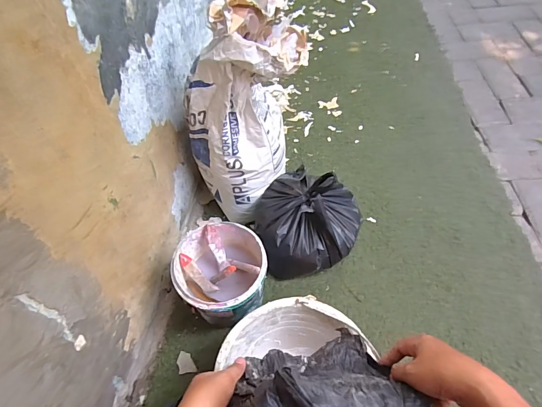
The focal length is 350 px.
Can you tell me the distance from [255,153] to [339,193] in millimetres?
215

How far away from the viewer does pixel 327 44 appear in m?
1.318

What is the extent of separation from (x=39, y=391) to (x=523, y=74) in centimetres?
158.1

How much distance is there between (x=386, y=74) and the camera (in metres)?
1.213

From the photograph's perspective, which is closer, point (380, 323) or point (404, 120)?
point (380, 323)

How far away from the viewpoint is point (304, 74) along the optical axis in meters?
1.228

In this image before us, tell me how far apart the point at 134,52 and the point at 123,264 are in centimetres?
35.5

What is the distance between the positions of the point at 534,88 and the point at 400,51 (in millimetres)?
462

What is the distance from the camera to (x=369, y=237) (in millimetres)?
834

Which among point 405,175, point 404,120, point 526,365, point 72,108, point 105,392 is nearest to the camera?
point 72,108

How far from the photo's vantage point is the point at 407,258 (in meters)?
0.805

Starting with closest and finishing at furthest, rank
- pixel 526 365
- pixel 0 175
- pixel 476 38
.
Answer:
pixel 0 175 < pixel 526 365 < pixel 476 38

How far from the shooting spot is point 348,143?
1.020 metres

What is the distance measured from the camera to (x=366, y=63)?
1262 mm

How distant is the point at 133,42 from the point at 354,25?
1.102 meters

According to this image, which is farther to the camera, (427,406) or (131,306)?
(131,306)

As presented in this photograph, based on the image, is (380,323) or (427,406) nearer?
(427,406)

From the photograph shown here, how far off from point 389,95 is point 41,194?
3.400 feet

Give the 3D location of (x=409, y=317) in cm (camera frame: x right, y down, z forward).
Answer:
(28.6, 23.6, 73.2)

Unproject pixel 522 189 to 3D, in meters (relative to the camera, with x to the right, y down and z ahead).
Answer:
(0.671, -0.038, 0.944)

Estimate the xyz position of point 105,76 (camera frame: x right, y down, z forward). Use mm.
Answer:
(-238, -182, 507)

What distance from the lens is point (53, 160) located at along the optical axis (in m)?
0.427

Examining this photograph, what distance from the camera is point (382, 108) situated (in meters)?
1.110
